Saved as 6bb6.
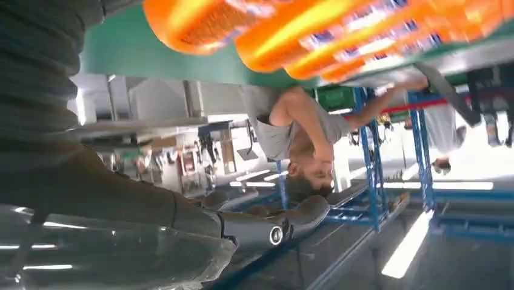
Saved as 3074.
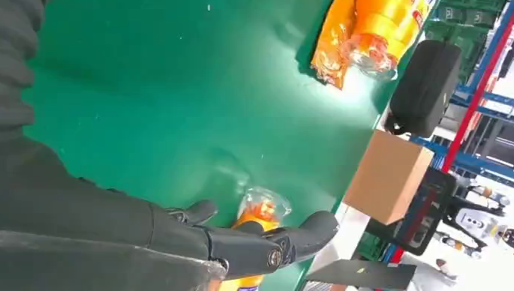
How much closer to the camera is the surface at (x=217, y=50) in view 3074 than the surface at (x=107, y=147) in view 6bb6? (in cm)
89.6 cm

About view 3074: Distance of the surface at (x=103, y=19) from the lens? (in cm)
approx. 19.5 cm

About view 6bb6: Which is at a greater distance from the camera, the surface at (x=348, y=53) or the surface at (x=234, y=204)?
the surface at (x=234, y=204)

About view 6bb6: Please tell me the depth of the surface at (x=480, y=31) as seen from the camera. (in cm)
approx. 32.6 cm

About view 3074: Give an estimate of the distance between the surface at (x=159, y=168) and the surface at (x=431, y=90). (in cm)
approx. 70.2 cm

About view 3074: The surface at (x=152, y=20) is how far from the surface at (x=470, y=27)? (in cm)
approx. 279.3 cm

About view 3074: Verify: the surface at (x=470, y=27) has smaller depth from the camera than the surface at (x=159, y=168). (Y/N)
N

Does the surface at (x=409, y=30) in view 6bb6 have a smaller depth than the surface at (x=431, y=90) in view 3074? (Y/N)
Y

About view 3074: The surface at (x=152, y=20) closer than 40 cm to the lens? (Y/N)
Y

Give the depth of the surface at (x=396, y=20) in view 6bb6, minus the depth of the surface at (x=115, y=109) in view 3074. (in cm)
4.3 cm

